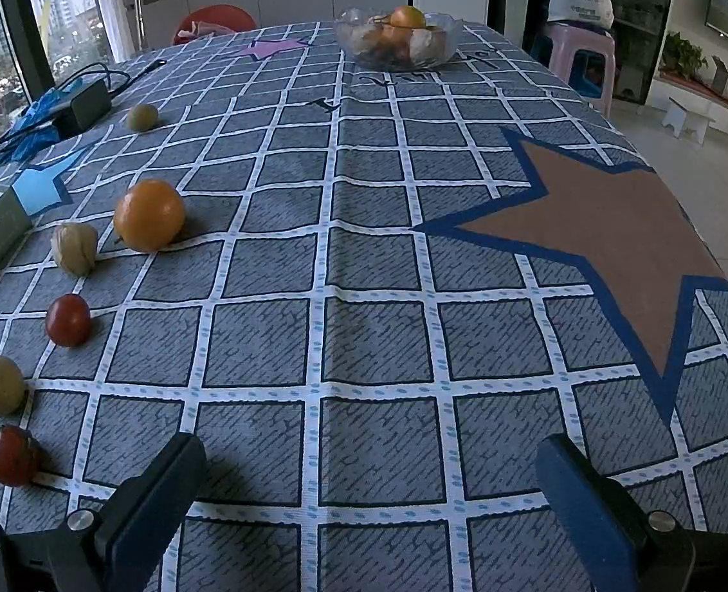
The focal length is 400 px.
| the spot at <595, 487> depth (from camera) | 72 millimetres. |
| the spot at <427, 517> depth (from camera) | 97 millimetres. |
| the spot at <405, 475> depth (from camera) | 105 millimetres. |
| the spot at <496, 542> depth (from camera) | 90 millimetres. |
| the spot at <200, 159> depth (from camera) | 229 millimetres. |
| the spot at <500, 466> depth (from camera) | 105 millimetres. |
